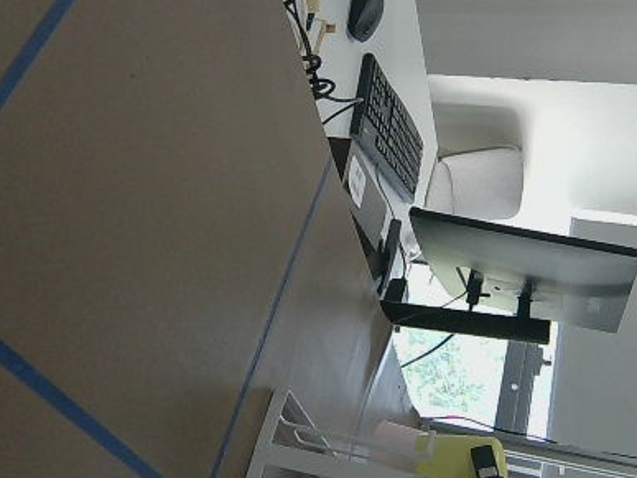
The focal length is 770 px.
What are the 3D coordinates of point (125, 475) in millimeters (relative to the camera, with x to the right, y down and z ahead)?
(-132, 162, 536)

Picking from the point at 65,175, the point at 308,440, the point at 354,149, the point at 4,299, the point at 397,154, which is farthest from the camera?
the point at 397,154

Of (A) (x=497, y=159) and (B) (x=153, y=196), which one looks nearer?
(B) (x=153, y=196)

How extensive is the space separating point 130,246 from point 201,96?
133 mm

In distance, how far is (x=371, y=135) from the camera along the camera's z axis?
1.282 metres

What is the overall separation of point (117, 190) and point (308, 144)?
0.324 meters

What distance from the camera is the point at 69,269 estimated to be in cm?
45.1

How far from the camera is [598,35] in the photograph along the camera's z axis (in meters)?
2.331

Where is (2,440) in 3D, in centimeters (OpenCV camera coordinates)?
(-16.8, 10.7, 41.6)

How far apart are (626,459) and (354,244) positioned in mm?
705

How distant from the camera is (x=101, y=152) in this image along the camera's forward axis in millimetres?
466

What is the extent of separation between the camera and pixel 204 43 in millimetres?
565

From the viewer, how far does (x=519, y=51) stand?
2.387 meters

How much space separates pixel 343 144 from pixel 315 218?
230 millimetres

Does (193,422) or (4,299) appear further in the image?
(193,422)

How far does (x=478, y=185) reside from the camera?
2.639 m

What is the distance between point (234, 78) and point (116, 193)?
0.574 feet

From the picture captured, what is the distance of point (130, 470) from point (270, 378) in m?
0.236

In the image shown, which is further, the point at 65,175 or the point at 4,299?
the point at 65,175

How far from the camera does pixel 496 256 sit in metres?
1.123

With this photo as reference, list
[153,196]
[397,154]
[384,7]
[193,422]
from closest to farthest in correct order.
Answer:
[153,196], [193,422], [384,7], [397,154]

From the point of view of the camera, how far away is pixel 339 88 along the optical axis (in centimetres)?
115.5

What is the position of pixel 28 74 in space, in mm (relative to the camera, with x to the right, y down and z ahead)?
(-151, -86, 399)
